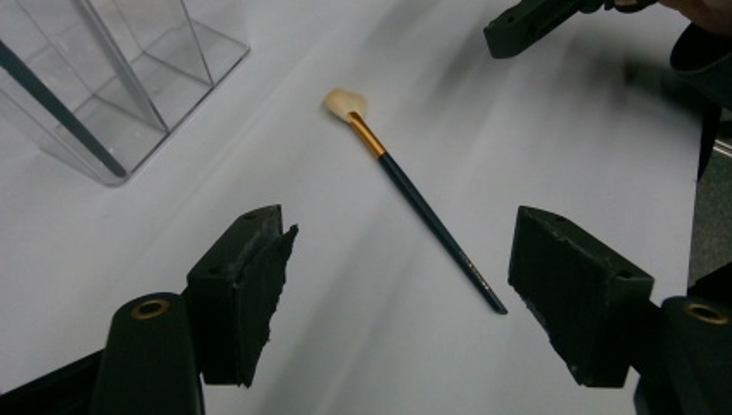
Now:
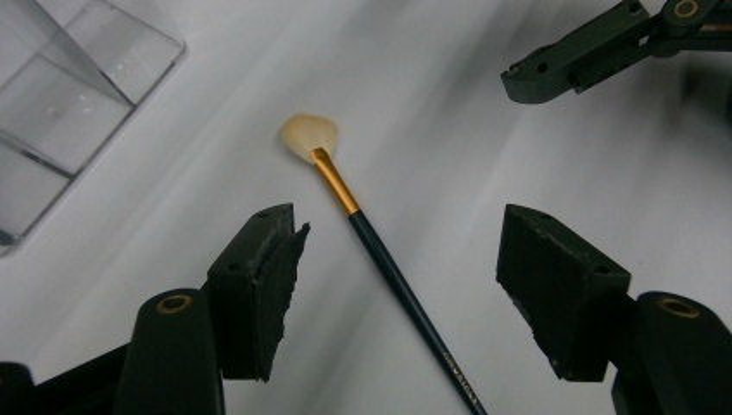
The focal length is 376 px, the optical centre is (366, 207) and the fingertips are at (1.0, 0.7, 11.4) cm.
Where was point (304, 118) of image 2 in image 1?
[342, 91]
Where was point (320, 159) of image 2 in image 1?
[355, 119]
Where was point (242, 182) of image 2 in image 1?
[294, 136]
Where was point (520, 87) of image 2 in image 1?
[497, 39]
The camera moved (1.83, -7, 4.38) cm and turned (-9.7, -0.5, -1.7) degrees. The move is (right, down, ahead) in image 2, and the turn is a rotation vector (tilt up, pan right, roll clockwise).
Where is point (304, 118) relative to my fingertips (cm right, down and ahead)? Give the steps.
Match in image 1: (342, 91)
Lens distortion: small
Corrected for the turn = (342, 91) rotated by (9.7, 0.5, 1.7) degrees = (348, 16)
Parallax in y = 16 - 118 = -102 px
Pixels from centre = 16 - 207 = -191 px
Depth = (focal length * move down - pixels from centre * move ahead) / parallax = (376 * (-7) - (-191) * 4.38) / (-102) = (-2632 - (-836.58)) / (-102) = -1795.42 / (-102) = 17.6 cm
Right of the camera = (x - centre x) * depth / focal length = (304 - 366) * 17.6 / 376 = -2.9 cm
Down from the camera = (y - centre y) * depth / focal length = (118 - 207) * 17.6 / 376 = -4.2 cm
From the fingertips = (right, down, depth) - fingertips = (-2.9, -4.2, 17.6) - (1.0, 0.7, 11.4) = (-3.9, -4.9, 6.2) cm
Between the fingers? no
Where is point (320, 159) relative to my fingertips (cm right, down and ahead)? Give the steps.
Match in image 1: (355, 119)
Lens distortion: small
Corrected for the turn = (355, 119) rotated by (9.7, 0.5, 1.7) degrees = (362, 48)
Parallax in y = 48 - 159 = -111 px
Pixels from centre = 48 - 207 = -159 px
Depth = (focal length * move down - pixels from centre * move ahead) / parallax = (376 * (-7) - (-159) * 4.38) / (-111) = (-2632 - (-696.42)) / (-111) = -1935.58 / (-111) = 17.4 cm
Right of the camera = (x - centre x) * depth / focal length = (320 - 366) * 17.4 / 376 = -2.1 cm
Down from the camera = (y - centre y) * depth / focal length = (159 - 207) * 17.4 / 376 = -2.2 cm
From the fingertips = (right, down, depth) - fingertips = (-2.1, -2.2, 17.4) - (1.0, 0.7, 11.4) = (-3.1, -2.9, 6.0) cm
Between the fingers? no
